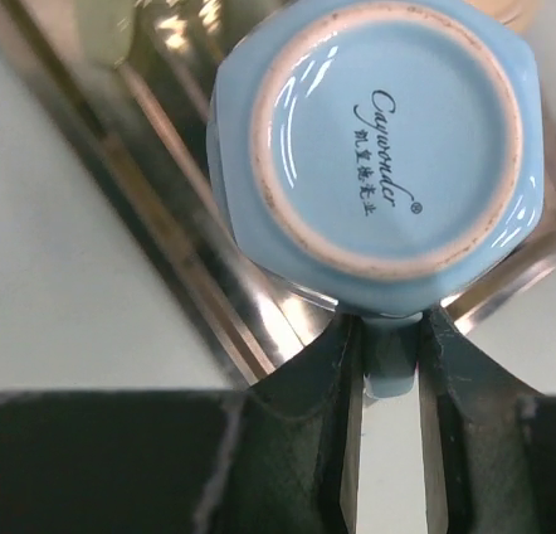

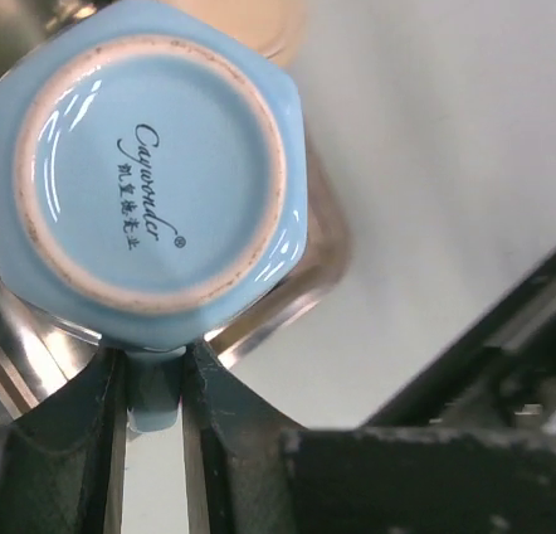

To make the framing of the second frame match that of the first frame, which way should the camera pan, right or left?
left
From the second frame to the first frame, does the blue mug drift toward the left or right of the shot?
right
